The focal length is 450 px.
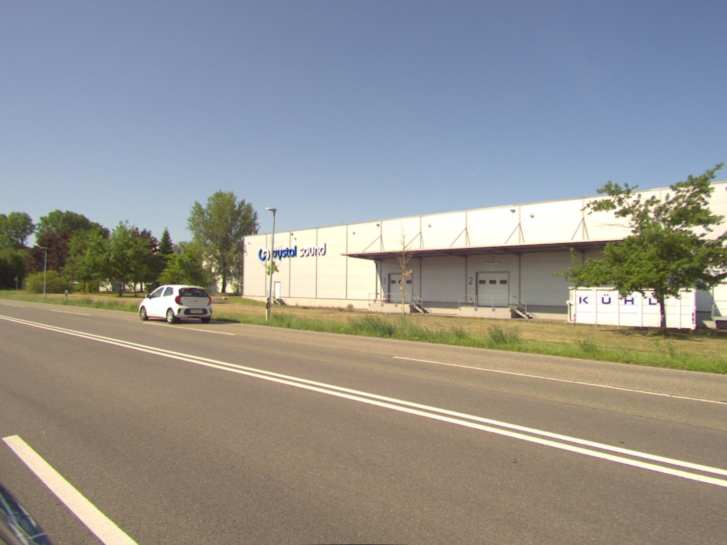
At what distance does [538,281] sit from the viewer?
37187 mm

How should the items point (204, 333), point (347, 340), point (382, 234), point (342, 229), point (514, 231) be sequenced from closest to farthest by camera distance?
1. point (347, 340)
2. point (204, 333)
3. point (514, 231)
4. point (382, 234)
5. point (342, 229)

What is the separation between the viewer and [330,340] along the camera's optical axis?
1264 centimetres

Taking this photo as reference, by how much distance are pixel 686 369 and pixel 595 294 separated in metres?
21.6

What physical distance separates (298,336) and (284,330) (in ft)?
9.55

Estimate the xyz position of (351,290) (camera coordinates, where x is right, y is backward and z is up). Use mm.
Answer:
(-1422, -50817, -1961)

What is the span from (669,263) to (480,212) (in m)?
25.6

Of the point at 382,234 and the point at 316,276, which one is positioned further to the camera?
the point at 316,276

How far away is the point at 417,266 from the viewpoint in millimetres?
45082

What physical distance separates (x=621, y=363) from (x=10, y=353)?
12.8 meters

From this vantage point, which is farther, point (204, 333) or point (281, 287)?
point (281, 287)

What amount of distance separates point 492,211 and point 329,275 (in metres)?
20.8

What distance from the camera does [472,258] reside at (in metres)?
41.1

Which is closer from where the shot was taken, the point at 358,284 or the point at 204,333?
the point at 204,333

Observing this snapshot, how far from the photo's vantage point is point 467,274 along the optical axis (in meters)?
41.4

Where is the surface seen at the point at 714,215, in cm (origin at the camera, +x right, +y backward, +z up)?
(1174, -1527, 183)

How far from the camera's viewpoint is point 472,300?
40920 mm

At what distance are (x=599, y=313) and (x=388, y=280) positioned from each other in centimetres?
2250

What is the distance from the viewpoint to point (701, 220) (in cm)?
1565

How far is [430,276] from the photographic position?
144 feet

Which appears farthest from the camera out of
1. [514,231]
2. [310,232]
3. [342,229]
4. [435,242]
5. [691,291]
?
[310,232]

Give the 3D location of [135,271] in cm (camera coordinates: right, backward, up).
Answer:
(-2548, -5044, 11)

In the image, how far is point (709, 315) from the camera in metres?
29.8
